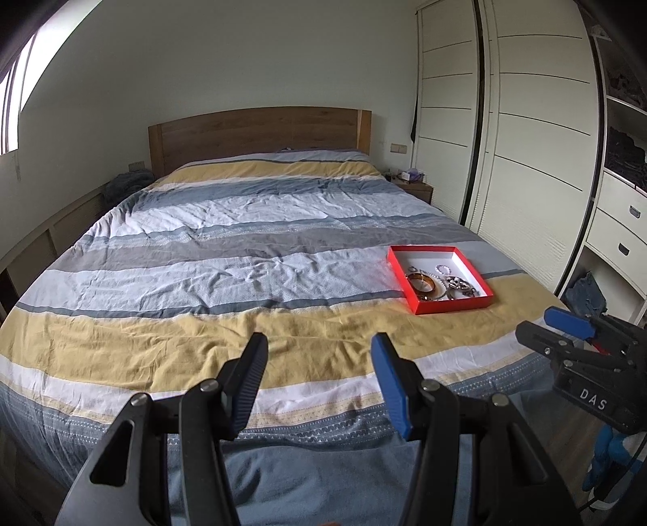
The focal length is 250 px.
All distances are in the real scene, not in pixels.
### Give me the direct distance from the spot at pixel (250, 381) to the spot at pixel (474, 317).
49.2 cm.

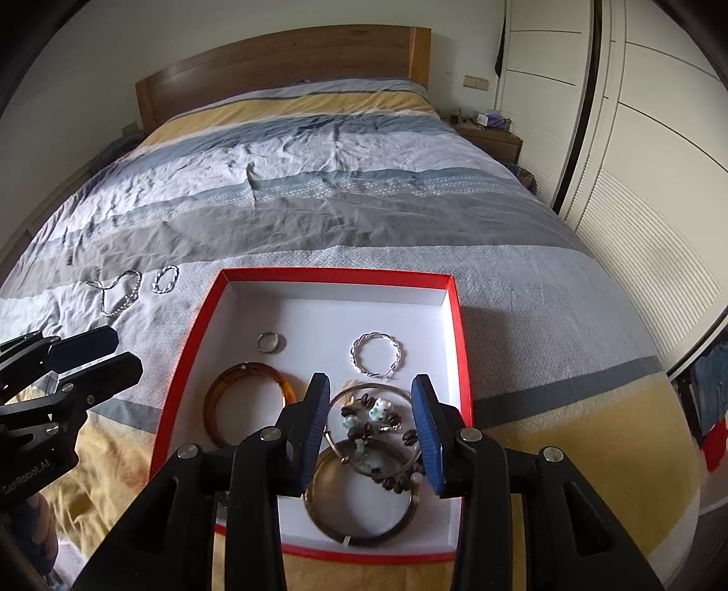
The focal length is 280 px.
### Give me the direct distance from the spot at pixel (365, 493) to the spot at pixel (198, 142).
115.4 cm.

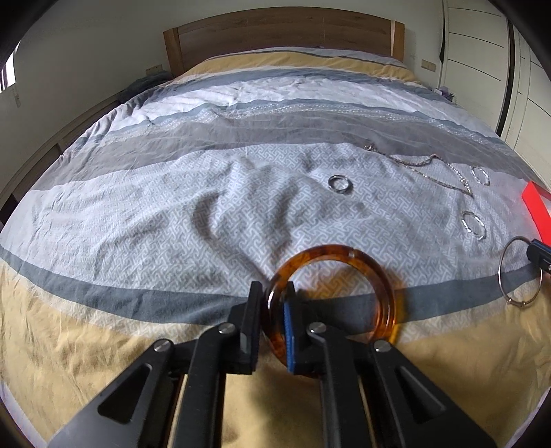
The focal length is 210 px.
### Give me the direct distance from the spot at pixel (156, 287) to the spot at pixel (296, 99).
44.7 cm.

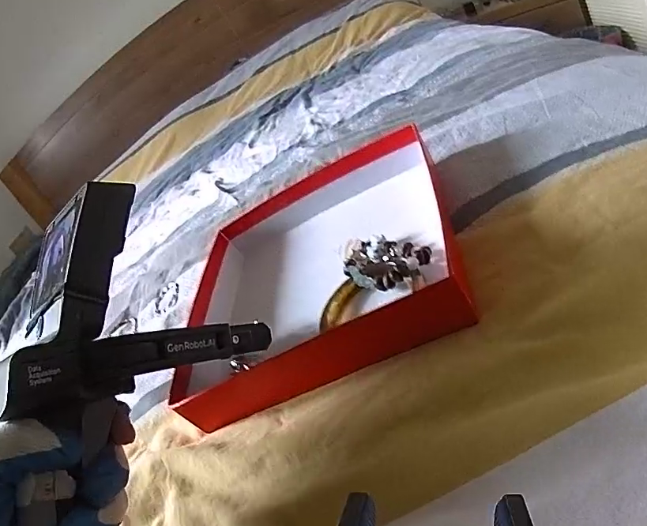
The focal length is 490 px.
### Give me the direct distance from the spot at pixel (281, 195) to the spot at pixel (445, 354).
24.8 cm.

